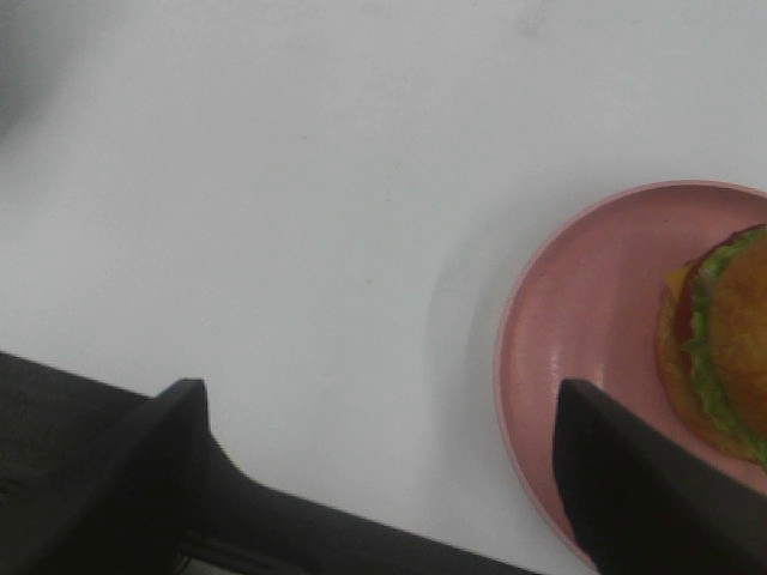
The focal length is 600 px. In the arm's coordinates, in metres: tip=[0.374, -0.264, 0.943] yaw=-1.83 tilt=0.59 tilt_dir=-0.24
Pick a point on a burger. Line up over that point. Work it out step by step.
Burger: pixel (712, 320)
Where the gripper would land: (379, 408)
Offset right in the picture ~ 0.151 m
Offset up in the picture ~ 0.040 m
Picture right, in the arm's axes = (cos(yaw), sin(yaw)) = (cos(-1.83), sin(-1.83)) = (-0.256, -0.967)
Picture up, in the arm's axes = (-sin(yaw), cos(yaw)) = (0.967, -0.256)
Move = offset right * picture right + offset up * picture up = 0.151 * (-0.256, -0.967) + 0.040 * (0.967, -0.256) = (0.000, -0.156) m
New position = tip + move = (0.374, -0.264) + (0.000, -0.156) = (0.374, -0.420) m
Length of the move = sqrt(0.000**2 + (-0.156)**2) = 0.156 m
Lined up to begin with (within 0.02 m)? 0.156 >= 0.02, so no
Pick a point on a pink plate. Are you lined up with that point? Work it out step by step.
Pink plate: pixel (581, 310)
Where the gripper would land: (379, 408)
Offset right in the picture ~ 0.109 m
Offset up in the picture ~ 0.051 m
Picture right, in the arm's axes = (cos(yaw), sin(yaw)) = (cos(-1.83), sin(-1.83)) = (-0.256, -0.967)
Picture up, in the arm's axes = (-sin(yaw), cos(yaw)) = (0.967, -0.256)
Move = offset right * picture right + offset up * picture up = 0.109 * (-0.256, -0.967) + 0.051 * (0.967, -0.256) = (0.021, -0.118) m
New position = tip + move = (0.374, -0.264) + (0.021, -0.118) = (0.395, -0.382) m
Length of the move = sqrt(0.021**2 + (-0.118)**2) = 0.120 m
Lined up (within 0.02 m)? 0.120 >= 0.02, so no
